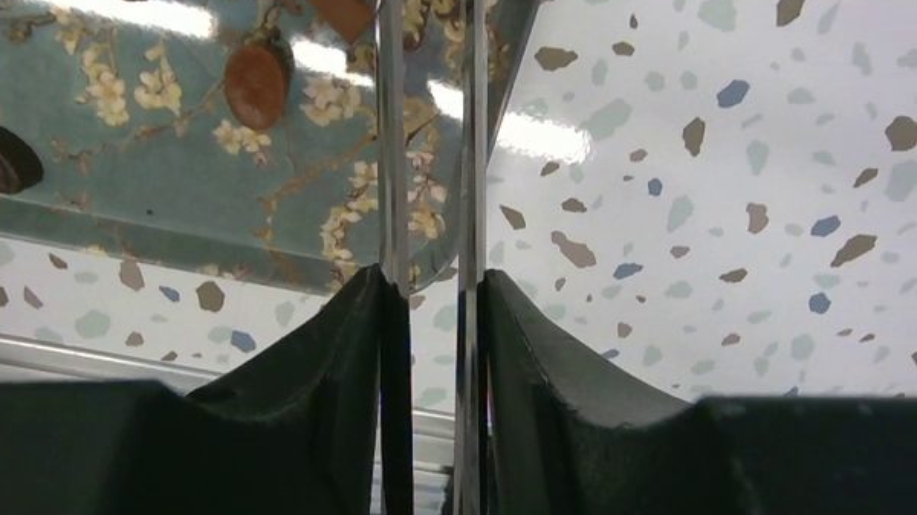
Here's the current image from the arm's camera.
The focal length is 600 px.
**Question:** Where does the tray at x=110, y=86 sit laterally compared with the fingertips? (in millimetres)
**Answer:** left: 142 mm

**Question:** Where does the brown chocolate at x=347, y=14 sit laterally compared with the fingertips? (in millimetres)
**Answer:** left: 35 mm

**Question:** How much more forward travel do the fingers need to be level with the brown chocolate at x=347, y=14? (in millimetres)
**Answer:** 126 mm

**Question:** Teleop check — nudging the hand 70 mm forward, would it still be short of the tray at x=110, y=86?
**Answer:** yep

